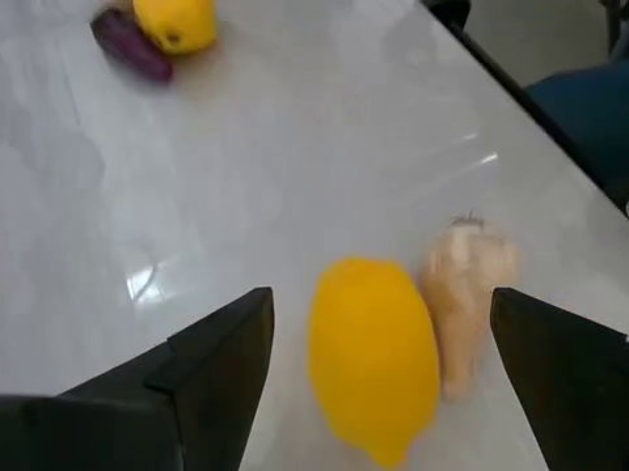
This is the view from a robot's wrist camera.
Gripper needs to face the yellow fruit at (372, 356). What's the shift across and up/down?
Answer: Needs 0.3 centimeters to the left and 2.0 centimeters down to point at the yellow fruit at (372, 356).
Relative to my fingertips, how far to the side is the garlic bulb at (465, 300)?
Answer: Should be 3.1 centimeters to the right.
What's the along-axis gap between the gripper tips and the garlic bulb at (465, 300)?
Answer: I'd say 3.7 centimeters.
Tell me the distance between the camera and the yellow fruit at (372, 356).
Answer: It's roughly 12.5 centimeters from the lens.
